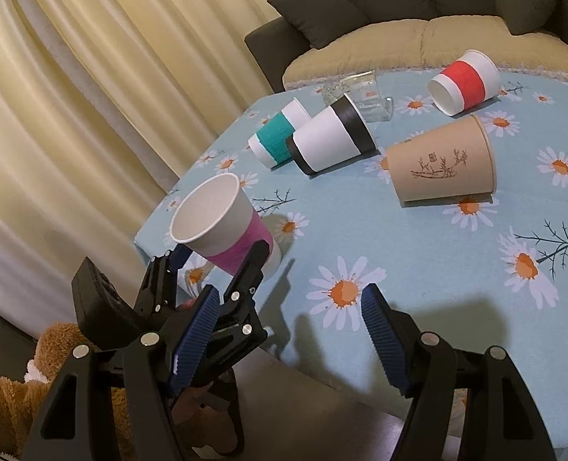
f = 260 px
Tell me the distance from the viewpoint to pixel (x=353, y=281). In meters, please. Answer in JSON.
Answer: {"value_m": 0.196}
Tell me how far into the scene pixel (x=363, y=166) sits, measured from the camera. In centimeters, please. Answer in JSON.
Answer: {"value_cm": 27.3}
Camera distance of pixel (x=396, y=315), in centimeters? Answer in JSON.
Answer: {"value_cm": 8.6}
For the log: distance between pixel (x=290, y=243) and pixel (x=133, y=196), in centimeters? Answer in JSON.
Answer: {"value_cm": 80.5}
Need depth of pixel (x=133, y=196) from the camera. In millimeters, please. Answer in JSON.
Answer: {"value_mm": 817}
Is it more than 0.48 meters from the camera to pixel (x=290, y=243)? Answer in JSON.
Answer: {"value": false}
